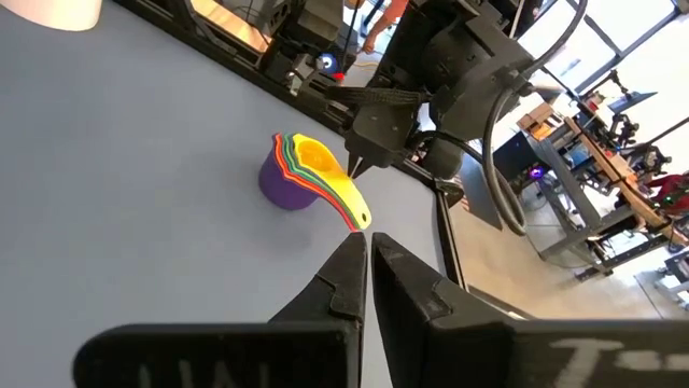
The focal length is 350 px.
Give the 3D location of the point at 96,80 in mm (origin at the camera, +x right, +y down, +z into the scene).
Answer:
(-271, -124, 384)

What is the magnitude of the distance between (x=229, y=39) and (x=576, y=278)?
143.08 inches

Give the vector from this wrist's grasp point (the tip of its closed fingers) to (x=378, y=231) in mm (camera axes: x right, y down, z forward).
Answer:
(41, 37, 403)

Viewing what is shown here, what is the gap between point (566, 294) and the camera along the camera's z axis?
2843mm

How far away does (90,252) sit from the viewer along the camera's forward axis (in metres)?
0.277

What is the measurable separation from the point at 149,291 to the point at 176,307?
0.025m

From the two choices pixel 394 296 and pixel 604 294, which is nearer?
pixel 394 296

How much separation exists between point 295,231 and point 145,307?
18.0 cm

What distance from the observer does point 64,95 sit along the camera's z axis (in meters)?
0.349

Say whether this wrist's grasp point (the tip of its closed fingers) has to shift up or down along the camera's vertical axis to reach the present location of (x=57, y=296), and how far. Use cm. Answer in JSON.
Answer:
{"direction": "down", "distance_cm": 5.6}

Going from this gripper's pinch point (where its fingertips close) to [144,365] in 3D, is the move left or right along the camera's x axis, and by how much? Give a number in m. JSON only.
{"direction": "left", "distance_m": 0.031}

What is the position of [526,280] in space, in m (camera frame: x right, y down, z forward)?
(1.364, 0.652, 2.591)

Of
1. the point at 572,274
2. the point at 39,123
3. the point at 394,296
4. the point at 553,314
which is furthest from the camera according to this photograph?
the point at 572,274

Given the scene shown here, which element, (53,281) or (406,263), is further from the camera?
(53,281)

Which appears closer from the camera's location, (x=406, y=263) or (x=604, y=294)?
(x=406, y=263)

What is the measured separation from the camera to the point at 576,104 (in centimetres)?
356.2

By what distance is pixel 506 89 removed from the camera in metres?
0.249

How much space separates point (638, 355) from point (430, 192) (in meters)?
0.657

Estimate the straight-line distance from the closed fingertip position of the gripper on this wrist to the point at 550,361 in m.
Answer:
0.074

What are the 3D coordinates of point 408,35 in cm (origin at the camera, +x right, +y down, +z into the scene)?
(5.6, -13.4, 29.8)

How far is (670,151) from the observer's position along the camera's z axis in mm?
3202

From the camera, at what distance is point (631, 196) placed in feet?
8.786

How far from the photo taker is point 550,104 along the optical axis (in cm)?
472.9

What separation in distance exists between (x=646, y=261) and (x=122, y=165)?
577.9 cm

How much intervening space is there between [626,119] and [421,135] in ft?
13.004

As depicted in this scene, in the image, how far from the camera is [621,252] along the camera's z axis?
3.063 metres

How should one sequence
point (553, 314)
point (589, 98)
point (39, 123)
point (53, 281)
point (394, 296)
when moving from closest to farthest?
point (394, 296), point (53, 281), point (39, 123), point (553, 314), point (589, 98)
